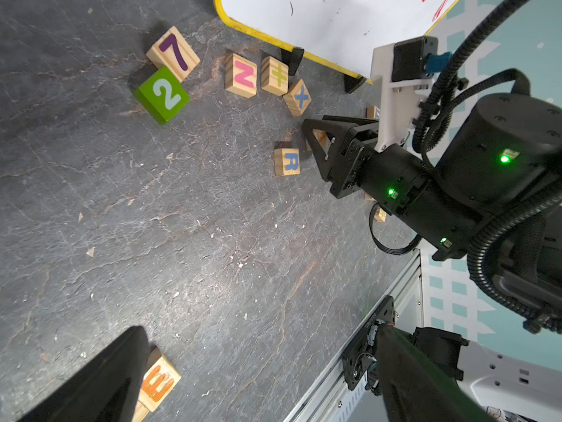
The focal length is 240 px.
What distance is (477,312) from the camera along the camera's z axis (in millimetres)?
663

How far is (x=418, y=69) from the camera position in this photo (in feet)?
0.709

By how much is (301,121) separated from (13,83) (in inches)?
10.71

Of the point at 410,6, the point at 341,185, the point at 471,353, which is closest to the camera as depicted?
the point at 341,185

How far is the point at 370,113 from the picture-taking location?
1.471 feet

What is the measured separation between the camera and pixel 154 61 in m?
0.181

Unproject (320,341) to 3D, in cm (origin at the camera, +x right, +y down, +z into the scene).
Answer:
(5.7, 18.4, 38.0)

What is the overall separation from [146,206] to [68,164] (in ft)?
0.188

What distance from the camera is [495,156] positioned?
0.171 metres

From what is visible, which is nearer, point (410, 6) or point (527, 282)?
point (527, 282)

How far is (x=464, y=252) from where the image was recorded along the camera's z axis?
8.95 inches

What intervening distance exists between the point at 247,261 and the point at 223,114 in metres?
0.147

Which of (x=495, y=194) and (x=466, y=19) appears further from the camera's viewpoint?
(x=466, y=19)

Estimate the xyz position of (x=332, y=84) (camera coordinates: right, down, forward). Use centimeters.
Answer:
(7.6, -17.9, 37.0)

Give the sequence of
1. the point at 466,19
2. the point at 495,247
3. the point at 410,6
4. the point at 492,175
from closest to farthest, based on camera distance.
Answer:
1. the point at 492,175
2. the point at 495,247
3. the point at 410,6
4. the point at 466,19

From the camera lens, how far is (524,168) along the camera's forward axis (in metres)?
0.166

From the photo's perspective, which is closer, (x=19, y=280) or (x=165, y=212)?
(x=19, y=280)

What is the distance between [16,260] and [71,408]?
0.135 meters

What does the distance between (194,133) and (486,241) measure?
9.94 inches

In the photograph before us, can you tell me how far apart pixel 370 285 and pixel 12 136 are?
0.526 m

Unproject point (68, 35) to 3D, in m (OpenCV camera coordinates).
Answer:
(-0.141, -0.109, 0.146)

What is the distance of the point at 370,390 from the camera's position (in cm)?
51.9

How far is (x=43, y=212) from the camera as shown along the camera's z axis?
143 mm
